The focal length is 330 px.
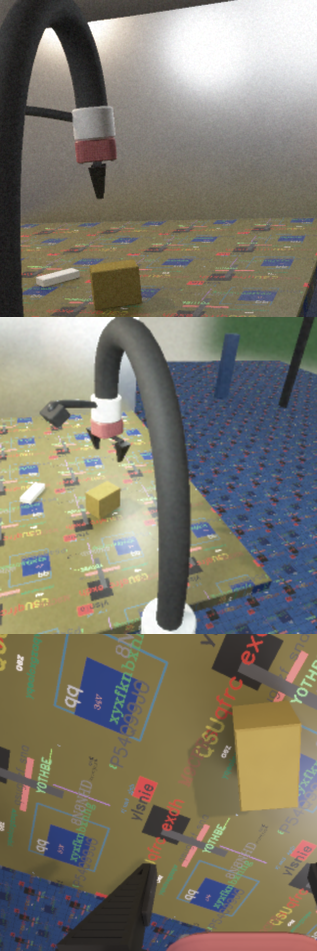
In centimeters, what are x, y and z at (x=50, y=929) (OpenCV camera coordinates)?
(-52.6, 68.0, 168.0)

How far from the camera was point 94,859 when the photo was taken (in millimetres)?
392

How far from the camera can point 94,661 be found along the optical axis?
273 millimetres

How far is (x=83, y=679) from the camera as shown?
282mm

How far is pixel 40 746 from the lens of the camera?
32.3 cm

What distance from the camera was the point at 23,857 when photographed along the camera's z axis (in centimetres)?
40.8

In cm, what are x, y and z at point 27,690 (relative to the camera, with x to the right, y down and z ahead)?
(-10.8, -8.5, 29.6)

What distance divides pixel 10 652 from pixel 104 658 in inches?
2.95

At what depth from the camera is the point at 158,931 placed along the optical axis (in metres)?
1.57

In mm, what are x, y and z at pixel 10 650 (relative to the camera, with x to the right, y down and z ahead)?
(-115, -112, 281)

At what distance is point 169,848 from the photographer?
1.200 ft

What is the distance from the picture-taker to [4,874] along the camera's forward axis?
150.1 cm

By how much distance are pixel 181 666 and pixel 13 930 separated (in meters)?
1.82

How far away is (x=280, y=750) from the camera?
0.734ft
